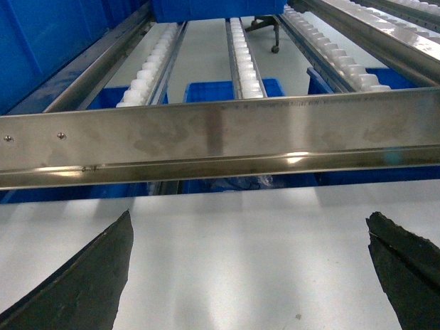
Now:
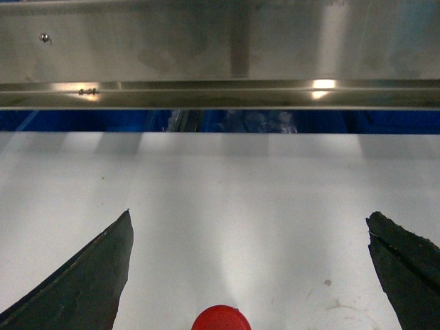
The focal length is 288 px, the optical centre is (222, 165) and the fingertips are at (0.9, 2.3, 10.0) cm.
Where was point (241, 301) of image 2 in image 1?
out of view
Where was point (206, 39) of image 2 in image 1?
[187, 131]
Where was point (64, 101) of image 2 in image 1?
[70, 179]
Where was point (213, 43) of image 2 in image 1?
[192, 134]
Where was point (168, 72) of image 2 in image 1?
[157, 155]
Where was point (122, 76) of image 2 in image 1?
[120, 159]
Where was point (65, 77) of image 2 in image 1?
[73, 162]
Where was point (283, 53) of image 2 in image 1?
[248, 137]
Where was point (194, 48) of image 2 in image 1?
[177, 137]
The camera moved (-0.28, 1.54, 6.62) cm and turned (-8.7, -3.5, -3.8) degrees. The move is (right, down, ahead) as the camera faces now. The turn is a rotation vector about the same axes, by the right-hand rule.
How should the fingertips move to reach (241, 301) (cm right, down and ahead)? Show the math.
In image 1: out of view, so can't triangulate
Depth ≈ 24.3 cm
Right of the camera ≈ 1.7 cm
Down from the camera ≈ 11.6 cm
Offset = (right, down, depth) - fingertips = (1.7, 11.6, 24.3) - (0.9, 2.3, 10.0) = (0.8, 9.3, 14.3) cm
Between the fingers? no
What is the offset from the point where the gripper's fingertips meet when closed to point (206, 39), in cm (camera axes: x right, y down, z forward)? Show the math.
In image 1: (187, 131)
Lens distortion: small
Without the rotation = (187, 131) rotated by (8.7, 3.5, 3.8) degrees = (208, 84)
Shift in y = 84 - 39 = 45 px
Pixels from centre = 84 - 165 = -81 px
Depth = (focal length × move down - pixels from centre × move ahead) / shift = (288 × 1.54 - (-81) × 6.62) / 45 = (443.52 - (-536.22)) / 45 = 979.74 / 45 = 21.8 cm
Right of the camera = (x - centre x) × depth / focal length = (206 - 222) × 21.8 / 288 = -1.2 cm
Down from the camera = (y - centre y) × depth / focal length = (39 - 165) × 21.8 / 288 = -9.5 cm
Offset = (right, down, depth) - fingertips = (-1.2, -9.5, 21.8) - (0.9, 2.3, 10.0) = (-2.1, -11.8, 11.8) cm
Between the fingers? no
